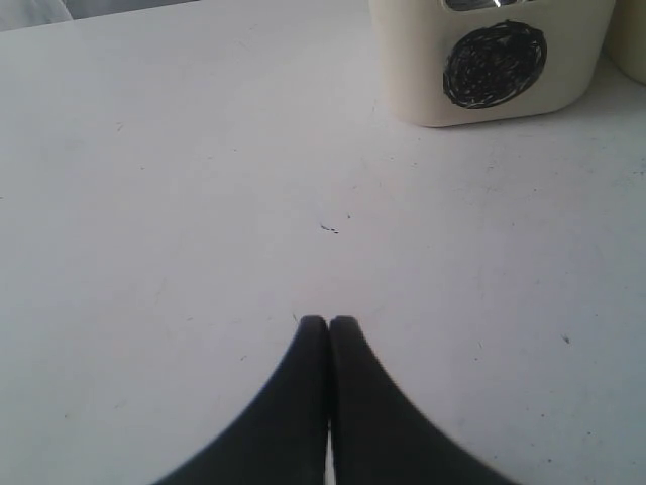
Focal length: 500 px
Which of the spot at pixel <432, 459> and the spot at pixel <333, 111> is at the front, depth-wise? the spot at pixel <432, 459>
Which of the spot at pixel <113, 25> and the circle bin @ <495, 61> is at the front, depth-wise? the circle bin @ <495, 61>
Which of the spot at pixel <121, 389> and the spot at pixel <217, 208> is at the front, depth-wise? the spot at pixel <121, 389>
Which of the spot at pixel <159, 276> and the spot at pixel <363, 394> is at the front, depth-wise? the spot at pixel <363, 394>
